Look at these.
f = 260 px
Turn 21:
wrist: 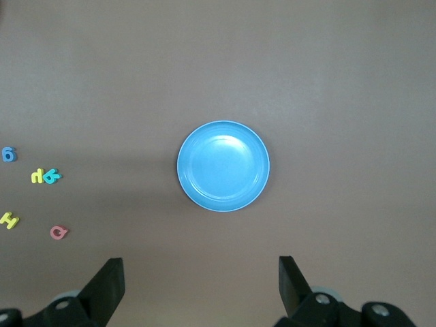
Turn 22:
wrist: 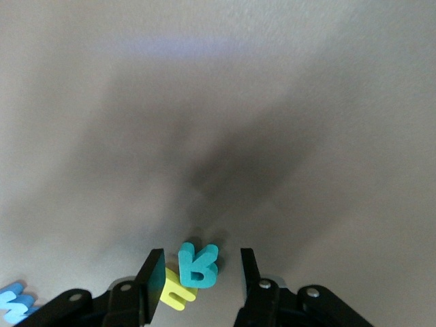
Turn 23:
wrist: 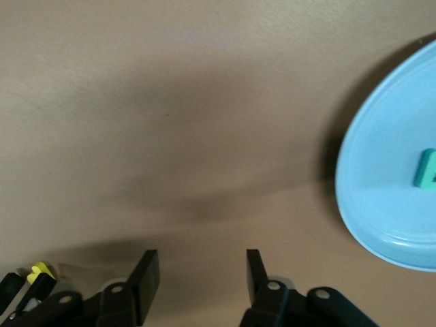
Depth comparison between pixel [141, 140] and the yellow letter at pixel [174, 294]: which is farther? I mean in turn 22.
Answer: the yellow letter at pixel [174, 294]
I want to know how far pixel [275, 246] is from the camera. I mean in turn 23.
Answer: roughly 0.257 m
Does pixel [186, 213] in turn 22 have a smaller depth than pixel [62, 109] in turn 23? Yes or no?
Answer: yes
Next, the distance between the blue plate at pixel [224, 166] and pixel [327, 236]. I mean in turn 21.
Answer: roughly 0.290 m
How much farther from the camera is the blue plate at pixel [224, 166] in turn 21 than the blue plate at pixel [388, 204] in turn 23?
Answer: 0.356 m
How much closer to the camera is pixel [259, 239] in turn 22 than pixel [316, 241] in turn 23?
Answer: 0.082 m
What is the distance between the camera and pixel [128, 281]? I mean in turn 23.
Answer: roughly 0.121 m
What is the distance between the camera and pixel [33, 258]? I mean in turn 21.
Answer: roughly 0.619 m
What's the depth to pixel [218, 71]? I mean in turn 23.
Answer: roughly 0.197 m
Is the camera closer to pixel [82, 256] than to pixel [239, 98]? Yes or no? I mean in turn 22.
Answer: no
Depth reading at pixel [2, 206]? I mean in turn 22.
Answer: roughly 0.180 m
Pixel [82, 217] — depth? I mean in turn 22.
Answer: roughly 0.177 m
